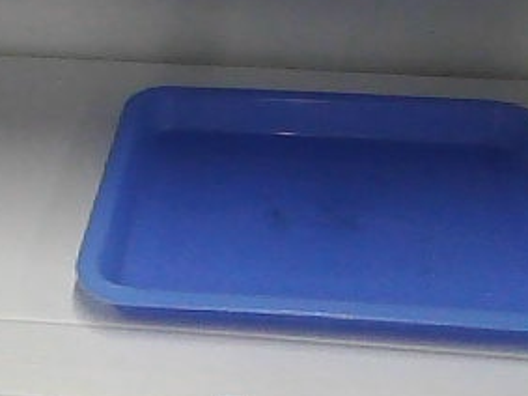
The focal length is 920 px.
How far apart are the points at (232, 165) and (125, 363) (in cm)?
22.0
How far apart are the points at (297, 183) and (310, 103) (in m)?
0.087
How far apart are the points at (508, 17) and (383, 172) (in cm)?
24.3
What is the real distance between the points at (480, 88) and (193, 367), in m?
0.435
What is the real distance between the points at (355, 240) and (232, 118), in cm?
17.2
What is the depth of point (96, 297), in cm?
57.9
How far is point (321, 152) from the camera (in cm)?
73.0
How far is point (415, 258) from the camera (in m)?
0.611
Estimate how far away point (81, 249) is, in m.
0.623
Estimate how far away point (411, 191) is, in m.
0.678
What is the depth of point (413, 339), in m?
0.551
